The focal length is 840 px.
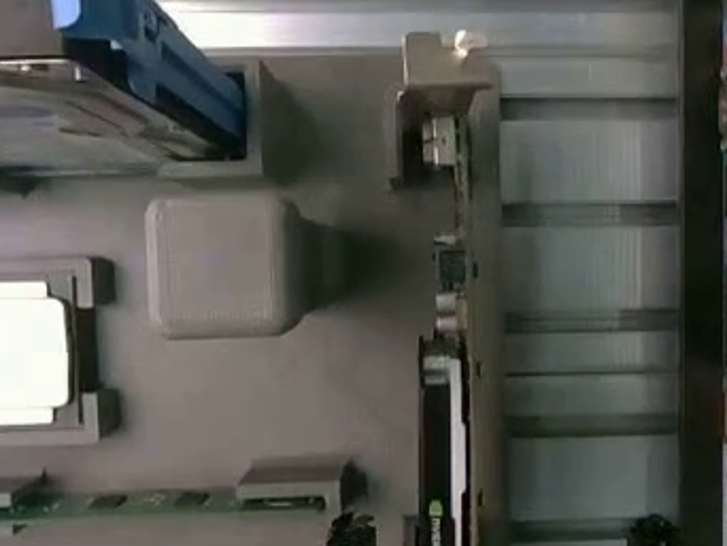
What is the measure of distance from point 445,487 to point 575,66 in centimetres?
16.6

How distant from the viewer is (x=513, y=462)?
311mm

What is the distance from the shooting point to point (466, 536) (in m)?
0.23

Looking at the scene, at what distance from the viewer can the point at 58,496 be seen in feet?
1.02

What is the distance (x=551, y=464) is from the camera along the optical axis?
1.013ft

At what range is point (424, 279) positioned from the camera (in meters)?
0.31

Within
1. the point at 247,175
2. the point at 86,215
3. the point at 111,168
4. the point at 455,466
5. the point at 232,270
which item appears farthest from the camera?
the point at 86,215

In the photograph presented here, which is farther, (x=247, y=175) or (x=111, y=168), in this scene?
(x=111, y=168)

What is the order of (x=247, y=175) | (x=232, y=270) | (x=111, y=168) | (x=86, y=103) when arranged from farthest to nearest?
(x=111, y=168), (x=247, y=175), (x=86, y=103), (x=232, y=270)

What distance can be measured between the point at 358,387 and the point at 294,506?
0.05m

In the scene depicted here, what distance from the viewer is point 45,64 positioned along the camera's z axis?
0.536ft

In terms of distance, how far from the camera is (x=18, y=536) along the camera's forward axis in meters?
0.32

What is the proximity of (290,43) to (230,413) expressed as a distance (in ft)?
0.45

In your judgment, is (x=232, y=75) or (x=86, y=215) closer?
(x=232, y=75)

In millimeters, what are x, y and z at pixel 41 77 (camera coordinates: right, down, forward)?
(-62, -38, 171)

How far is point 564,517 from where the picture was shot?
0.31 metres

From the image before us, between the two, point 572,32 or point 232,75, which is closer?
point 232,75

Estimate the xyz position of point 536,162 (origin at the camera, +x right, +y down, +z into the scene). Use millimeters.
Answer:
(65, -41, 309)

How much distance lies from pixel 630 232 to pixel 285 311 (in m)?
0.18

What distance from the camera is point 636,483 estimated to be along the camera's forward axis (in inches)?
12.02

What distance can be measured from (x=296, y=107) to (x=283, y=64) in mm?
16

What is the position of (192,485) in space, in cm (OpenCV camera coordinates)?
(-6.2, 7.8, 31.3)

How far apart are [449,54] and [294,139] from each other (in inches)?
5.18
